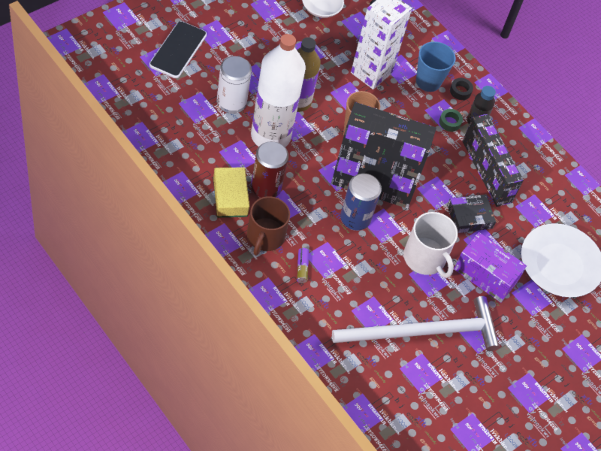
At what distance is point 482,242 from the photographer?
243.0cm

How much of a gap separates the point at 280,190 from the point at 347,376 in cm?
43.3

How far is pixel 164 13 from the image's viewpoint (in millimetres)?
2736

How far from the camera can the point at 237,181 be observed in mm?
2468

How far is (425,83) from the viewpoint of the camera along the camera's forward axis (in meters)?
2.69

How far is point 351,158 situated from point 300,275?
10.42 inches

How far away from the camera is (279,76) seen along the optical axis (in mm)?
2368

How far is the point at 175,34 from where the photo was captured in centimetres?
269.7

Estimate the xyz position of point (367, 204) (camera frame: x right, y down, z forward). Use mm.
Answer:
(135, -41, 2403)

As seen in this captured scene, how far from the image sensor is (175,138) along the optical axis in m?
2.55

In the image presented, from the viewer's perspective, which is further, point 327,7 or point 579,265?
point 327,7

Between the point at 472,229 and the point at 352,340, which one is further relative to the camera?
the point at 472,229

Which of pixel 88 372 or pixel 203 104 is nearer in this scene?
pixel 203 104

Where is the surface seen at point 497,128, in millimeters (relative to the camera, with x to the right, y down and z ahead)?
(442, -218, 2683)

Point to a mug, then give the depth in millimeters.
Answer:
[267,224], 2465 millimeters

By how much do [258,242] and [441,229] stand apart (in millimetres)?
383

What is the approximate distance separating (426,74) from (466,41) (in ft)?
4.36

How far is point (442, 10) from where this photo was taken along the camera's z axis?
399.1 cm
